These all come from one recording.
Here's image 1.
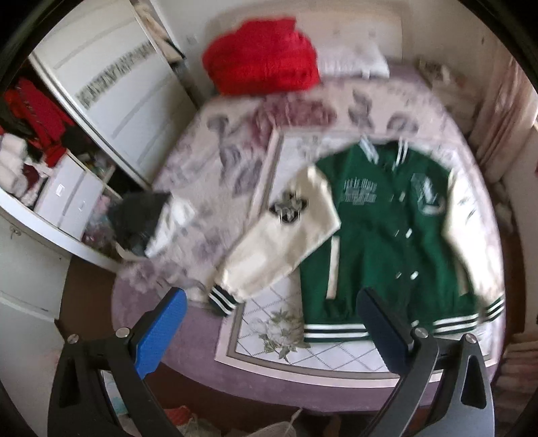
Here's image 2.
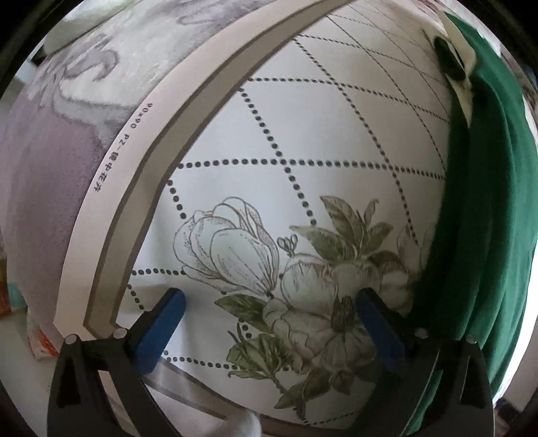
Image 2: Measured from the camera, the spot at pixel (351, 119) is 10.6 cm away.
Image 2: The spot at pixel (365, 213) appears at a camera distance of 10.4 cm.
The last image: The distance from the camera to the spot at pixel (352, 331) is 10.1 cm.
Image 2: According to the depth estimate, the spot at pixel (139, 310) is 9.6 cm from the camera.
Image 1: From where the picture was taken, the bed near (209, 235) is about 61.3 cm away.
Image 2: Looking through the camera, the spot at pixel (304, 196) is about 10.3 cm away.
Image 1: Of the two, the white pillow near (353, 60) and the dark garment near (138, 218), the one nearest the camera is the dark garment.
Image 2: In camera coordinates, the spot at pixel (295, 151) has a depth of 10.3 cm.
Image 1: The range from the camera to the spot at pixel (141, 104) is 103.6 cm.
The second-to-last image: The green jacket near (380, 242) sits 46.3 cm from the camera.
